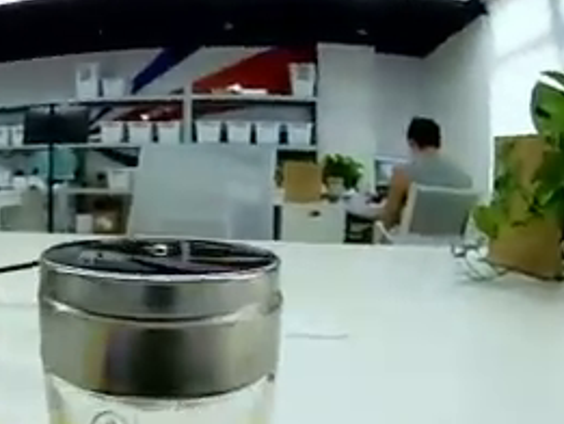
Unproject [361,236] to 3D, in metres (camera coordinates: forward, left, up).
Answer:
(3.129, -0.559, -0.165)

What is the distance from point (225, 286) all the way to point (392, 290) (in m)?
0.566

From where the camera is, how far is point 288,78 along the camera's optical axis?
5214 mm

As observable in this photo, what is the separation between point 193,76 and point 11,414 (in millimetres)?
5336

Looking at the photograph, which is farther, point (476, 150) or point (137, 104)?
point (137, 104)

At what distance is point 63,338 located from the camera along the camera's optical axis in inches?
2.99

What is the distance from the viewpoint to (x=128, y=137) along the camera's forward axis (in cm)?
508.1

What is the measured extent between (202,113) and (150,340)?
17.201 feet

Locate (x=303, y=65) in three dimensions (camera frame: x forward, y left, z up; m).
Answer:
(5.133, -0.305, 1.684)

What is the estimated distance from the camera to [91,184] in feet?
16.970

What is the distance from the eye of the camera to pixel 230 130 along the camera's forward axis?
16.720 feet

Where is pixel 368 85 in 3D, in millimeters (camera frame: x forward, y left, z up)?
(5243, -1077, 1486)

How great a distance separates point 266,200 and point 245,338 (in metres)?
1.295

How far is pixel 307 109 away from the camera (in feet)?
17.052

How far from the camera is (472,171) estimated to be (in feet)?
14.025

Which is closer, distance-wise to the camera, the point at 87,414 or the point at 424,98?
the point at 87,414

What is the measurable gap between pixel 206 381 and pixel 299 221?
278.7cm

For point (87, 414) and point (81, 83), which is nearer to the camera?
point (87, 414)

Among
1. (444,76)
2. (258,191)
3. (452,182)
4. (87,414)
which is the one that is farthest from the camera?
(444,76)

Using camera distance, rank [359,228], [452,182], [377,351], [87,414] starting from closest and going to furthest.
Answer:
[87,414] < [377,351] < [452,182] < [359,228]

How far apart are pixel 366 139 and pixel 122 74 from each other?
9.839 feet

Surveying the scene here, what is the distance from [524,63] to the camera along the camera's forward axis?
325.7cm

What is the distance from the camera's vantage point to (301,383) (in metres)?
0.308
